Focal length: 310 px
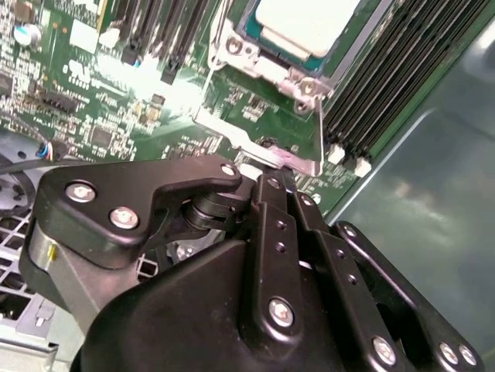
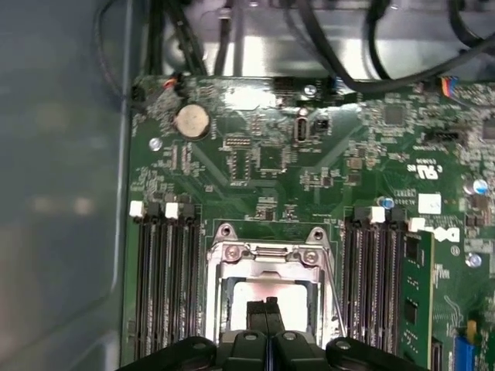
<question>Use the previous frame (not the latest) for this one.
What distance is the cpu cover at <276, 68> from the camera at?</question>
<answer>~165 millimeters</answer>
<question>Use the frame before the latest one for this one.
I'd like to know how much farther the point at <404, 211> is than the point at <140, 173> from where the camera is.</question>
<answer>~78 millimeters</answer>
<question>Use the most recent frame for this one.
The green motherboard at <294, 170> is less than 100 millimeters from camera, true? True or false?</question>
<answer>false</answer>
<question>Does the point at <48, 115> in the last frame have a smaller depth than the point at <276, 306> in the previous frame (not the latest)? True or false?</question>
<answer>false</answer>
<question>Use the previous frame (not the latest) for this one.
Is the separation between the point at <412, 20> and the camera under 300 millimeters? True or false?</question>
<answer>true</answer>
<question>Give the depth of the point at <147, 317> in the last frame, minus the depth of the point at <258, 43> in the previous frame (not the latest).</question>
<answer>29 millimeters</answer>
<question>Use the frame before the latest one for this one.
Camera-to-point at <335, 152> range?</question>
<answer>~180 millimeters</answer>
